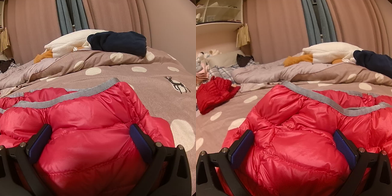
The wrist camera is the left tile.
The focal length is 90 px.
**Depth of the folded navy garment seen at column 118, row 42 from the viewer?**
40.6 centimeters

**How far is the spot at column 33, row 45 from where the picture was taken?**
99.7 centimeters

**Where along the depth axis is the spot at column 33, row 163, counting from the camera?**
4.9 centimeters

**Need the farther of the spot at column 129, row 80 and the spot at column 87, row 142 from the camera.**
The spot at column 129, row 80

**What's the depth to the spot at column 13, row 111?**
8.8 centimeters

